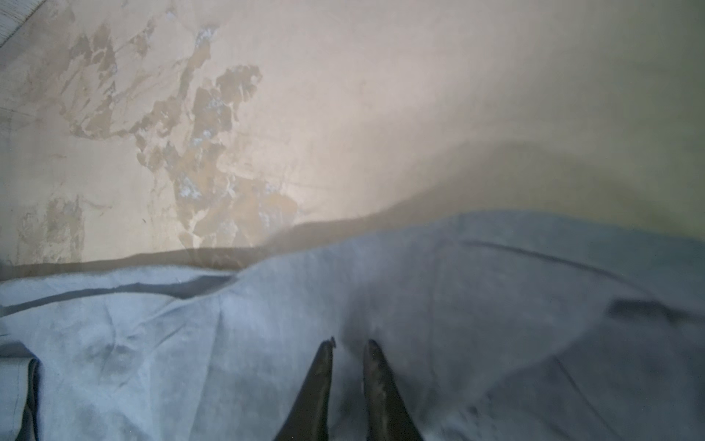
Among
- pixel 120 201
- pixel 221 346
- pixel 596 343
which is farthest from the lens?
pixel 120 201

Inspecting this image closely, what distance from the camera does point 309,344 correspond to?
4.64 inches

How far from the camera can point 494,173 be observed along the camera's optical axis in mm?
102

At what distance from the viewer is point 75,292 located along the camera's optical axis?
202 millimetres

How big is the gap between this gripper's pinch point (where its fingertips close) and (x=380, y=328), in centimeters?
2.1

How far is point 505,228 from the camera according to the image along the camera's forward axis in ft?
0.312

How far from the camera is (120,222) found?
20.1 centimetres

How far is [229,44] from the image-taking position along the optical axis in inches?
6.47

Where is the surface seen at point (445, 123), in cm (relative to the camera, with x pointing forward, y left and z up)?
(11.0, -4.3, 3.9)

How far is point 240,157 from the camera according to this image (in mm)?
155

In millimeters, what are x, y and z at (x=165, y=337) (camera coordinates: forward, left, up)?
(149, 110, -67)

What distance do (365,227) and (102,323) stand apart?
0.207m

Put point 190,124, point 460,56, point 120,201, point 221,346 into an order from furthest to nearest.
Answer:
point 120,201, point 190,124, point 221,346, point 460,56

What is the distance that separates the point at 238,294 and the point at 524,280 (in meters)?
0.133

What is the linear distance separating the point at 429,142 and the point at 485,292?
63 mm

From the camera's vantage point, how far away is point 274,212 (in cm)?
14.3

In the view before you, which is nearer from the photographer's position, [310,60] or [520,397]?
[520,397]

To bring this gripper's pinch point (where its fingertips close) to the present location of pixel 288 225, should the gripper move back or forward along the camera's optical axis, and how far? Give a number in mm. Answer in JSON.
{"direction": "forward", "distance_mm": 45}

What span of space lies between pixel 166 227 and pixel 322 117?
0.138m

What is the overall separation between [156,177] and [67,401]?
6.84 inches

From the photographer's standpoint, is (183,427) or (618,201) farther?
(183,427)

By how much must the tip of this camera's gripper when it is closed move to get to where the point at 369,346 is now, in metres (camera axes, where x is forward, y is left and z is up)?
(-0.006, -0.009, 0.008)

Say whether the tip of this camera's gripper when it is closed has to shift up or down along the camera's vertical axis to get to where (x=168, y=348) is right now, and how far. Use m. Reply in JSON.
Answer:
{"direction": "down", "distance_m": 0.022}

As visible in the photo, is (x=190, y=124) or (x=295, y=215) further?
(x=190, y=124)

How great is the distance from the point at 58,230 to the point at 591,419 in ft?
1.303

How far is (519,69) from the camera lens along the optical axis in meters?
0.101

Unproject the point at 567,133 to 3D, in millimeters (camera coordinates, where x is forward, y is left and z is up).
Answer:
(94, -83, 30)
